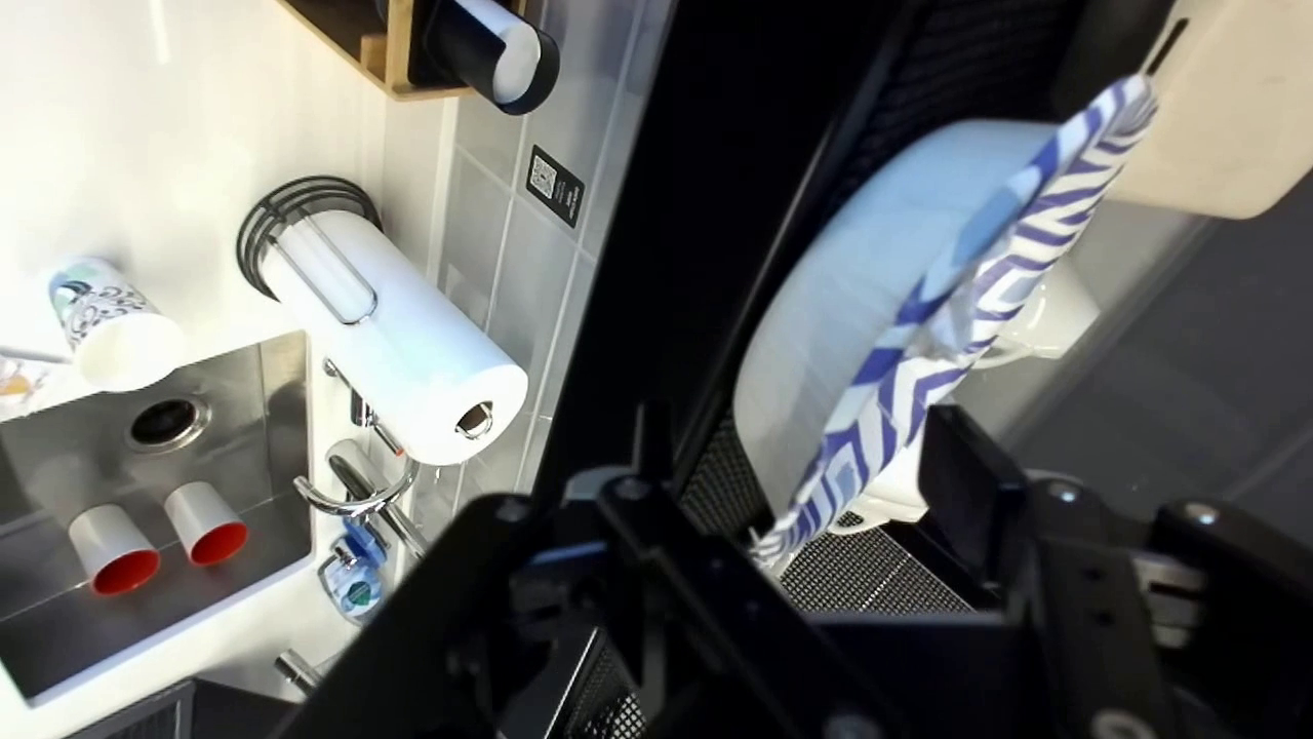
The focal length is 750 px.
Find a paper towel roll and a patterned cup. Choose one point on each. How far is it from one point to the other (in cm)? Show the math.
Paper towel roll: at (401, 327), depth ≈ 74.3 cm
Patterned cup: at (112, 327), depth ≈ 66.2 cm
Gap in the image plane ≈ 22.6 cm
Depth gap = 74.3 - 66.2 = 8.1 cm
Straight-line distance = √(gap in the image plane² + depth gap²) = √(22.6² + 8.1²) = 24.0 cm
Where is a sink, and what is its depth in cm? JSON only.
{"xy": [242, 411], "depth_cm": 124.0}
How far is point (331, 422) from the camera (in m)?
1.13
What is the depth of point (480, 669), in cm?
9.3
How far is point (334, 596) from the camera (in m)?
1.33
